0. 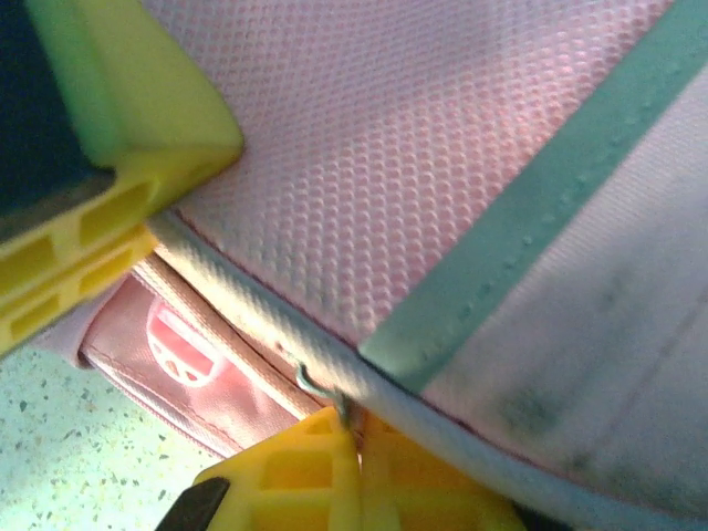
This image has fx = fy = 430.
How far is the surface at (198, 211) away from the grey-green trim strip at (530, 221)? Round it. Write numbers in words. Two inches
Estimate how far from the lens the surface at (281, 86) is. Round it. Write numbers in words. Three inches
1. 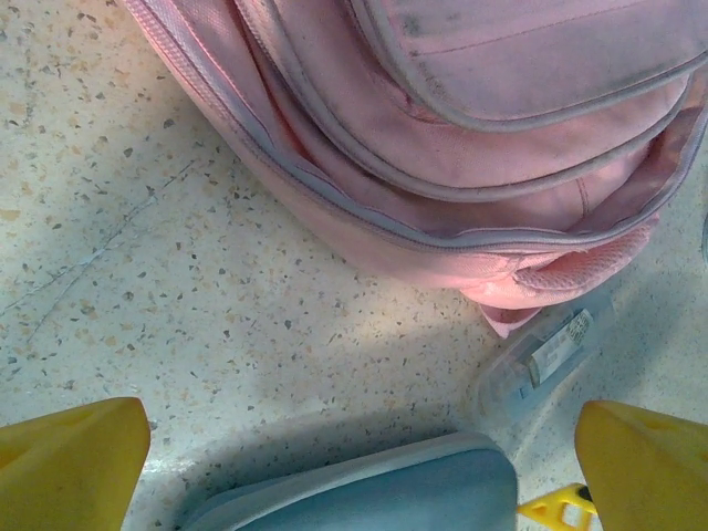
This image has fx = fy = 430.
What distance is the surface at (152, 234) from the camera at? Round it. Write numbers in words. Six inches
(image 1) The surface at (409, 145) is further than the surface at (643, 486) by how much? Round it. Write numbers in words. Three inches
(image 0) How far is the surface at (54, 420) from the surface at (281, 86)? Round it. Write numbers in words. Seven inches
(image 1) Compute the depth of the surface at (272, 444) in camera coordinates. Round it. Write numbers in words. Eight inches
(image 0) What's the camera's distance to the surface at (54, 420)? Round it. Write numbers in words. Seven inches
